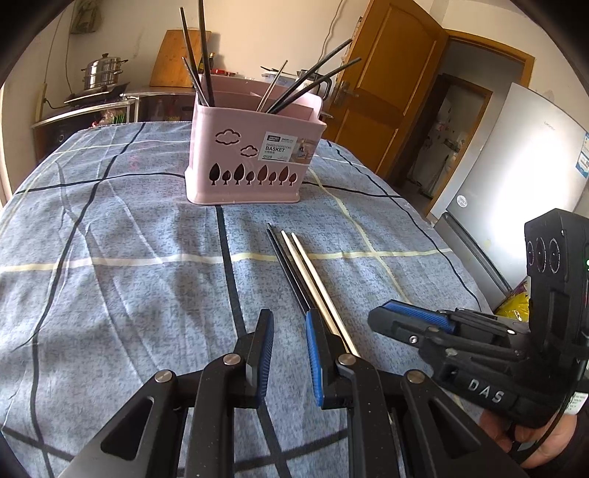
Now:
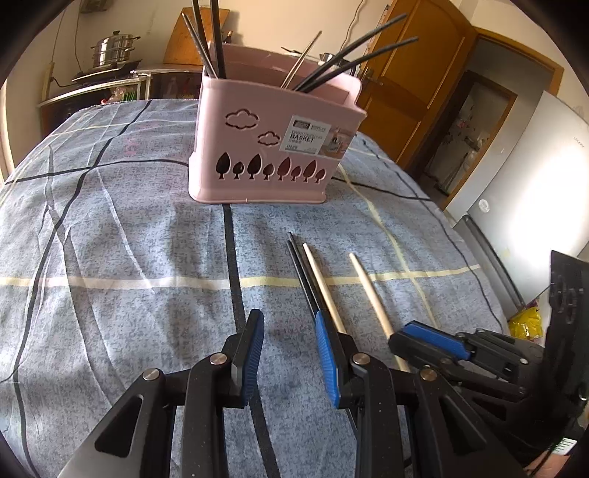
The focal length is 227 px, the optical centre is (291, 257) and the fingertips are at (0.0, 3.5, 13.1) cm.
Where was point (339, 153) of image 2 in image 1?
[306, 159]
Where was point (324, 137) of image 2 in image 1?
[292, 147]
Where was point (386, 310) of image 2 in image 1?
[353, 278]
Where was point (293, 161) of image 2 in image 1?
[269, 168]
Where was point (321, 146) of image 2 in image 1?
[291, 154]
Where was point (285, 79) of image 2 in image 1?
[260, 103]
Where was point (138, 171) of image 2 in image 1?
[143, 182]
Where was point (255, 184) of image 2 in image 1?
[240, 188]
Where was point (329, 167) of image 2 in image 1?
[299, 171]
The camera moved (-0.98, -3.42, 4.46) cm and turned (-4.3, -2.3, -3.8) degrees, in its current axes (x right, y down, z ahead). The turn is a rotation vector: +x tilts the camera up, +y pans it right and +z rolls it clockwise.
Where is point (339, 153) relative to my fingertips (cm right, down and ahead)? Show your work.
Same point in image 1: (306, 159)
Lens distortion: too large to triangulate
Estimated depth ≈ 20.1 cm
Right of the camera ≈ 4.6 cm
Down from the camera ≈ -10.1 cm
From the fingertips = (right, down, depth) - fingertips = (4.6, -10.1, 20.1) - (0.0, 3.5, 13.1) = (4.6, -13.6, 7.0) cm
Between the fingers? no
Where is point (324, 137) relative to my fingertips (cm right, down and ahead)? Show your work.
Same point in image 1: (292, 147)
Lens distortion: too large to triangulate
Estimated depth ≈ 18.0 cm
Right of the camera ≈ 2.9 cm
Down from the camera ≈ -10.7 cm
From the fingertips = (right, down, depth) - fingertips = (2.9, -10.7, 18.0) - (0.0, 3.5, 13.1) = (2.9, -14.2, 4.9) cm
Between the fingers? no
